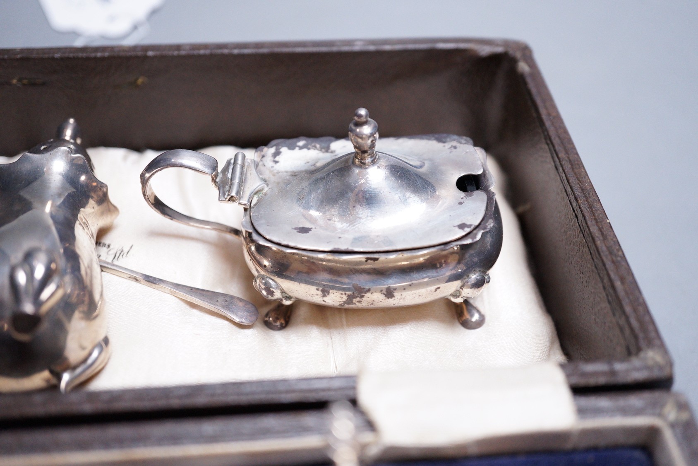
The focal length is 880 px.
depth from camera for the pot body at (374, 269)
Give it in m. A rough figure will do.
It's 0.22 meters away.
Which one is physically bigger: the silver mustard pot at (356, 217), or the domed lid at (370, 190)?
The silver mustard pot, at its longest.
Actual length of the pot body at (374, 269), please. Give it in m. A rough figure will do.
Estimated 0.06 meters.
